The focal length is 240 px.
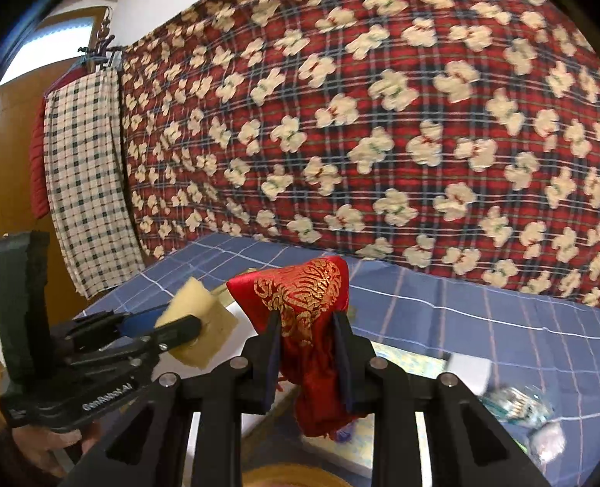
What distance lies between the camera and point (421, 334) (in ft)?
0.937

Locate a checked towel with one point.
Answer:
(87,176)

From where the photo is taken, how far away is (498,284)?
0.352 meters

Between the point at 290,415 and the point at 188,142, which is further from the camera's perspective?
the point at 188,142

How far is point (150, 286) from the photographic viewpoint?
433 millimetres

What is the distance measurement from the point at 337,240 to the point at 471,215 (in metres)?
0.275

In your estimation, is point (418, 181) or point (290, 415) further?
point (418, 181)

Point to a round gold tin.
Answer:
(299, 476)

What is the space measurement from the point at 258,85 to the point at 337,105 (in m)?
0.178

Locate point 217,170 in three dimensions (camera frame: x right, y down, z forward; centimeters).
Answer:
(-20.6, -18.3, 54.6)

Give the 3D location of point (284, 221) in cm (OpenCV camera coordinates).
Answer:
(-3.6, -4.9, 53.1)

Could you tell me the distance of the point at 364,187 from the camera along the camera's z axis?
0.405m

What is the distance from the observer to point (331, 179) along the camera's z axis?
1.394ft

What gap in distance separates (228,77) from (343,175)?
0.357m

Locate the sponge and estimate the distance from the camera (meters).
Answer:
(203, 314), 0.170 meters

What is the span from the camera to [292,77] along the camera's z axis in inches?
14.35

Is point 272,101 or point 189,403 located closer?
point 189,403

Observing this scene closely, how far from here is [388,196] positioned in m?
0.392

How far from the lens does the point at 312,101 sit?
37.0 cm

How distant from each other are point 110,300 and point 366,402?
55.0 centimetres
